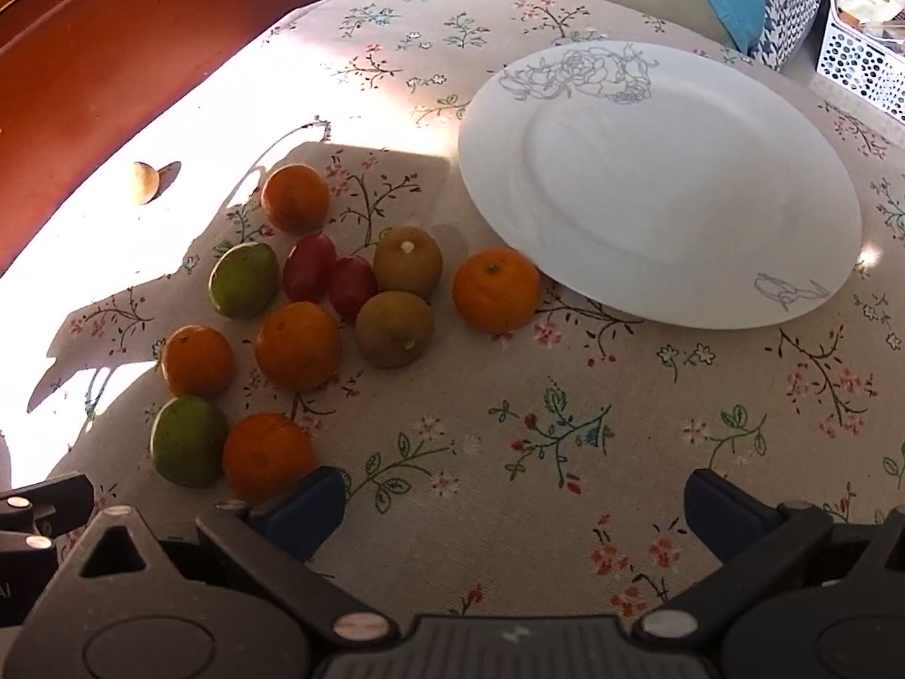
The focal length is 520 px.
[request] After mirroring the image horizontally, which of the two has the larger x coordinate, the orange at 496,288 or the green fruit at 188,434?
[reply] the green fruit
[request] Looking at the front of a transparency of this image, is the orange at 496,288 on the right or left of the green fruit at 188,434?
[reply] right
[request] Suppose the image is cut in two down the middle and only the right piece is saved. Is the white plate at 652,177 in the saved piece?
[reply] yes
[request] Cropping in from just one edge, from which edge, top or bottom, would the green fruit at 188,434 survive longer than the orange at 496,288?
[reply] top
